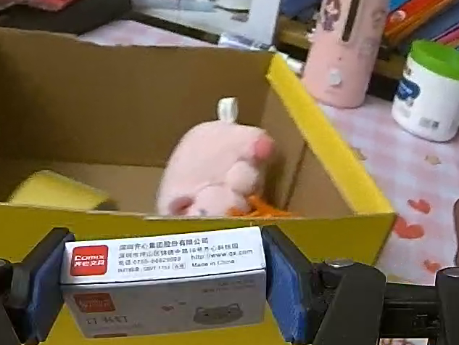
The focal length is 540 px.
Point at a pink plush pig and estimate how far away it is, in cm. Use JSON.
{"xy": [213, 171], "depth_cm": 37.4}
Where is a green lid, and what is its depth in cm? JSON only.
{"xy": [435, 57], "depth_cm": 59.0}
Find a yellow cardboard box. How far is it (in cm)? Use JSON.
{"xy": [28, 102], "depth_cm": 42.9}
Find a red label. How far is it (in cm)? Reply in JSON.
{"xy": [88, 260], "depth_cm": 12.7}
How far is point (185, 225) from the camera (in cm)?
23.6
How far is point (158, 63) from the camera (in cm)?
43.1
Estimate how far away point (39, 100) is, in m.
0.431
